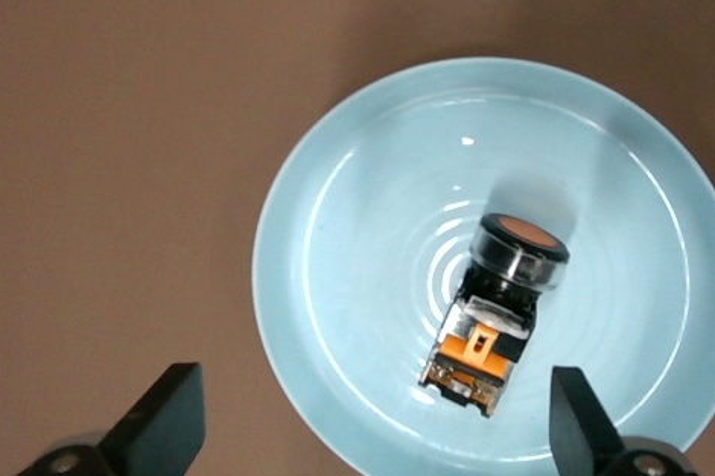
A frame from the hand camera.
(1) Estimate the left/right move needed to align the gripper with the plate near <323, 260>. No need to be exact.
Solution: left by 28 millimetres
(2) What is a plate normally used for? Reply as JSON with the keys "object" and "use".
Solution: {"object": "plate", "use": "holding or serving food"}
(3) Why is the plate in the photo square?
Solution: The plate isn't square; it's round.
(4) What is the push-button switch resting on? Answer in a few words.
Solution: On a light blue plate.
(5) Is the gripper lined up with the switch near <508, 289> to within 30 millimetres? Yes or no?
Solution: no
